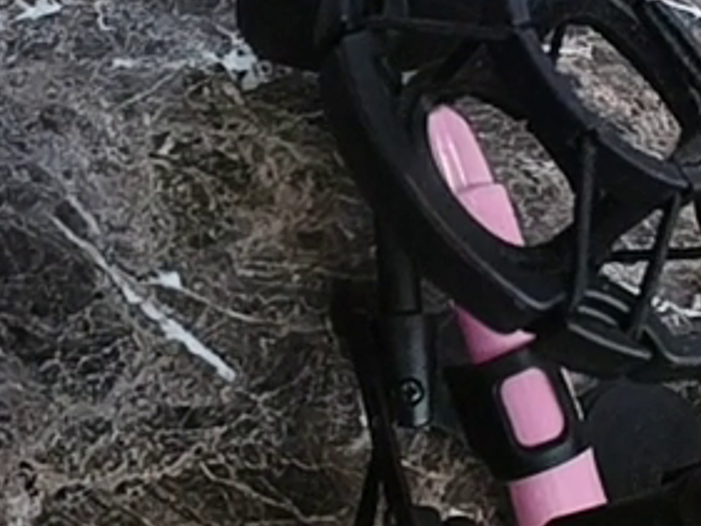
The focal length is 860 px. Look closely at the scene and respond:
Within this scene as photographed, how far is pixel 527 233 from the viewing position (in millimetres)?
405

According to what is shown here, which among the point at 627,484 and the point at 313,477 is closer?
the point at 313,477

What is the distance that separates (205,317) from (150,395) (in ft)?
0.120

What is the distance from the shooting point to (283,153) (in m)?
0.350

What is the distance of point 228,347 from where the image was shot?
0.302 metres

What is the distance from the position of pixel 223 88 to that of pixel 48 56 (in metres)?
0.074

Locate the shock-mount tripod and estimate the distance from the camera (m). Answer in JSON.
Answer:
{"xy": [375, 66], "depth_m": 0.126}

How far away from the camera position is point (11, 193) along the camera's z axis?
28.3 centimetres

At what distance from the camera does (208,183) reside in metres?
0.326

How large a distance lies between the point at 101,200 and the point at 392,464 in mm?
138

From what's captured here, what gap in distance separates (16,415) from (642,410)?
0.264 meters

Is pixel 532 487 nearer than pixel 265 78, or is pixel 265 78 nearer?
pixel 532 487

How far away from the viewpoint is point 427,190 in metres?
0.120

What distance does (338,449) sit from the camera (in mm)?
308

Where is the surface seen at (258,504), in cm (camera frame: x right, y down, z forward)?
(-3.1, 8.3, 28.4)

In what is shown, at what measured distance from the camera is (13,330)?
26.5cm

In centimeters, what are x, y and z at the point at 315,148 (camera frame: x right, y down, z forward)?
(-1.5, -4.8, 36.0)
